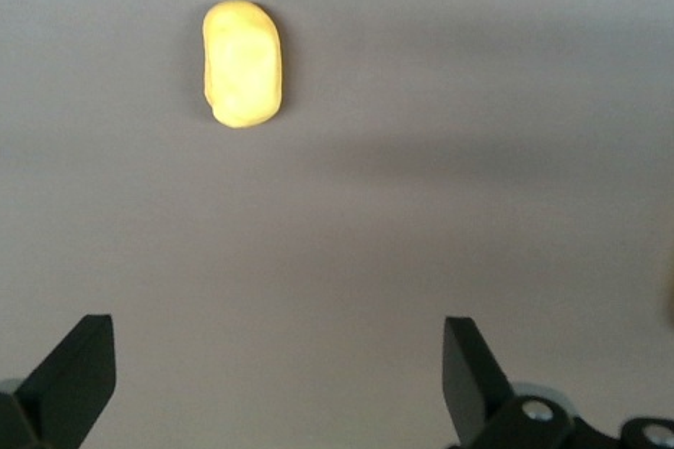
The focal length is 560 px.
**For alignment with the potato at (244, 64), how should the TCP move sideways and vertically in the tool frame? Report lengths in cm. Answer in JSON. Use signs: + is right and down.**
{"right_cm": -3.8, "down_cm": -9.6}

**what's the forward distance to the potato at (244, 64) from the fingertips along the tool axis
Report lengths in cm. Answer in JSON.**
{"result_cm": 22.7}

